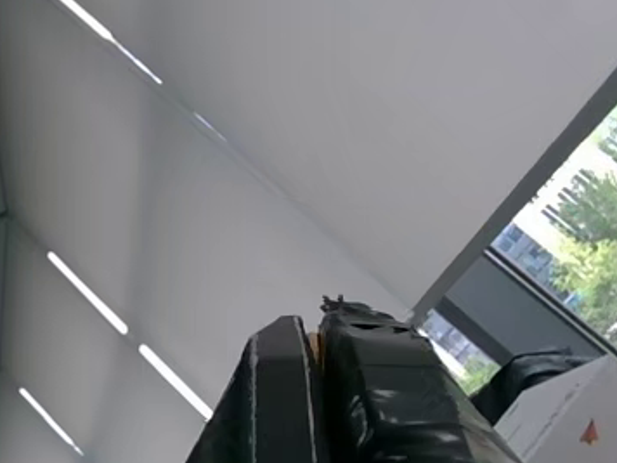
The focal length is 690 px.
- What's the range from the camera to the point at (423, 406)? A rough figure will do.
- Estimated at 7 centimeters.
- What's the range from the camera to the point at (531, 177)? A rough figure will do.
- Estimated at 91 centimeters.
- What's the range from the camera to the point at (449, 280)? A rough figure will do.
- Estimated at 108 centimeters.
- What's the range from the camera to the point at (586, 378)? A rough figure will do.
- Estimated at 37 centimeters.
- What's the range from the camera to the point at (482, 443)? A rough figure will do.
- Estimated at 7 centimeters.
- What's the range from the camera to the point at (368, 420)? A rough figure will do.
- Estimated at 7 centimeters.
